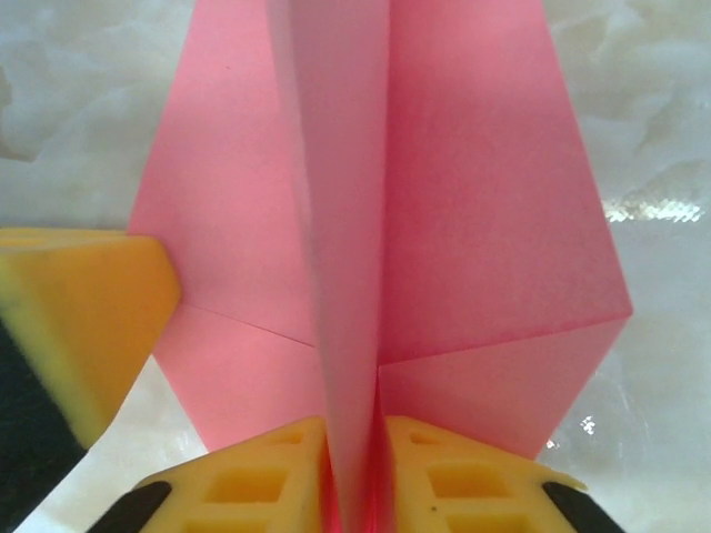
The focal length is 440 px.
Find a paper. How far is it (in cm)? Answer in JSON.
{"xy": [472, 291], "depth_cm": 9.5}
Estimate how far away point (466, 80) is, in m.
0.09
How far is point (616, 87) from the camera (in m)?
0.09
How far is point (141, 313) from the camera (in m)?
0.08
